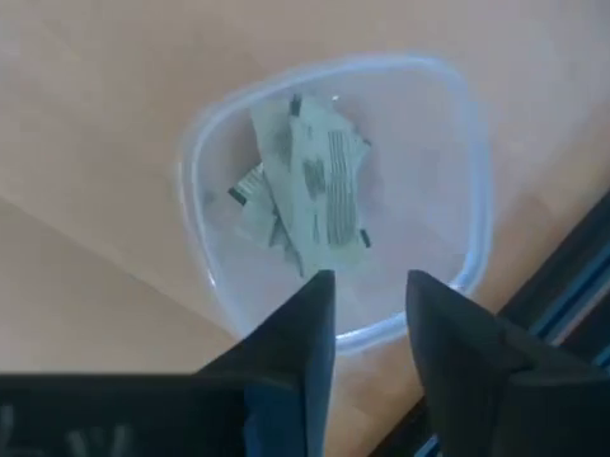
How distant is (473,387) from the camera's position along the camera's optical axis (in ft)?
0.220

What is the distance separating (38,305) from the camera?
146 millimetres

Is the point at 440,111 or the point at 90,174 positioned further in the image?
the point at 440,111

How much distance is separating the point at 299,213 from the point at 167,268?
52 mm

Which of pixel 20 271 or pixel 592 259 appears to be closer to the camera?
pixel 20 271

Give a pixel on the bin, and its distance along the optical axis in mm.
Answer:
[408,152], 168 mm

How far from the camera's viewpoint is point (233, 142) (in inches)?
5.69

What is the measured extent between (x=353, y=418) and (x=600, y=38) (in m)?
0.199

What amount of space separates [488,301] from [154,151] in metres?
0.166

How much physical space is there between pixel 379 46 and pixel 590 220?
0.141 m

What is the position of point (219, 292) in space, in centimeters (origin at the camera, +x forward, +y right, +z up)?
(15.8, -3.2, -2.4)

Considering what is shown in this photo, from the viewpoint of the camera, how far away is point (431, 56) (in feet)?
0.508

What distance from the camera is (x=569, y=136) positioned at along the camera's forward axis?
0.595ft

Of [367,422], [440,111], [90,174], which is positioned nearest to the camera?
[90,174]

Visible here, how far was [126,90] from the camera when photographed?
0.134m

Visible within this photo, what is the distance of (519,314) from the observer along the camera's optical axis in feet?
0.658

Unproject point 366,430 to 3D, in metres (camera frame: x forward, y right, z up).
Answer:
(0.191, 0.029, -0.095)

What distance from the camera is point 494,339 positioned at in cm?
6.7
